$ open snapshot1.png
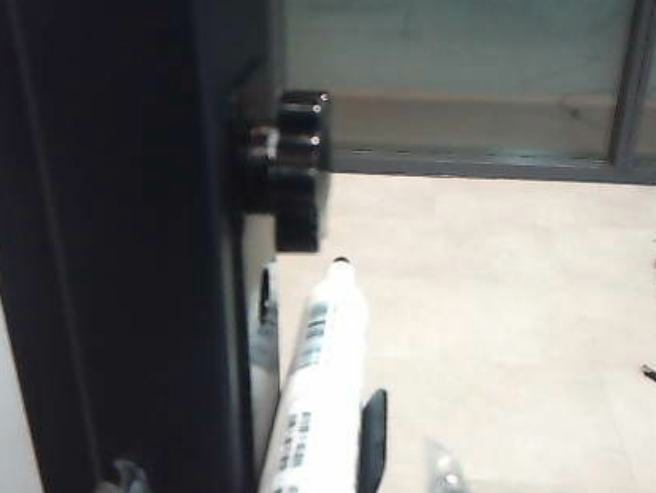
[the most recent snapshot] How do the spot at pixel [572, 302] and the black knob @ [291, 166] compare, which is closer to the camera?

The black knob @ [291, 166].

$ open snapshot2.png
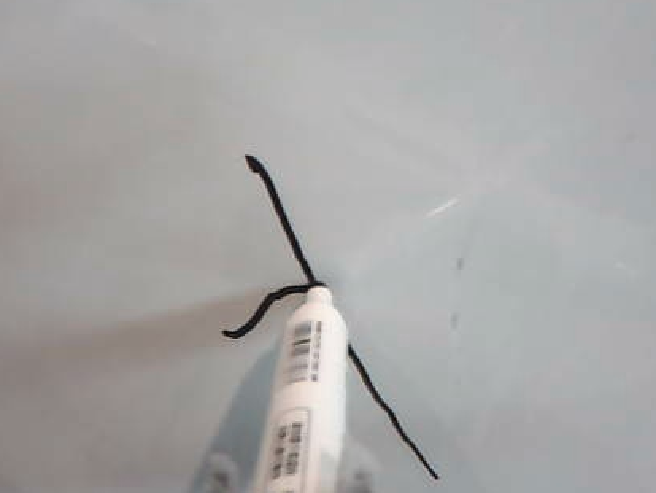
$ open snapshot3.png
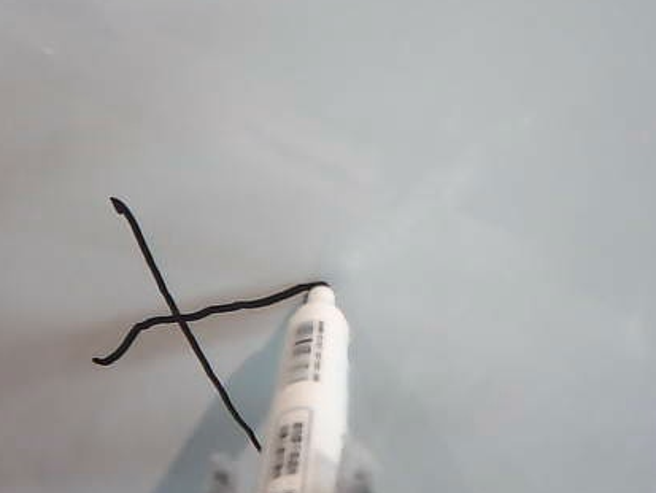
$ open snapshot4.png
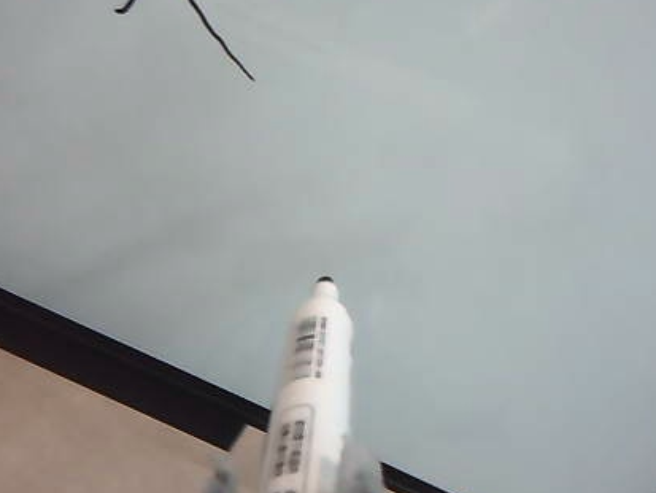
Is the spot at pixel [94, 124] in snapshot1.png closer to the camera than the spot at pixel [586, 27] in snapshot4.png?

Yes.

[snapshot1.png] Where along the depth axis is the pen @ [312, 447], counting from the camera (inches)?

Roughly 4.4in.

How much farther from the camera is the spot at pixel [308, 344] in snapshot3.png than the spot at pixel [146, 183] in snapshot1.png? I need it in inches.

2.3in.

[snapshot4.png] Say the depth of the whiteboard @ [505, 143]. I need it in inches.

Roughly 12.1in.

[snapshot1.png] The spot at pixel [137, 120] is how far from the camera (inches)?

Roughly 3.0in.

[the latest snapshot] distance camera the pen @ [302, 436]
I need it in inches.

Roughly 4.3in.

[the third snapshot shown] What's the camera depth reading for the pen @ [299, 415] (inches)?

Roughly 4.7in.

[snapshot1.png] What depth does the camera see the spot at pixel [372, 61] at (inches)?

Roughly 81.4in.

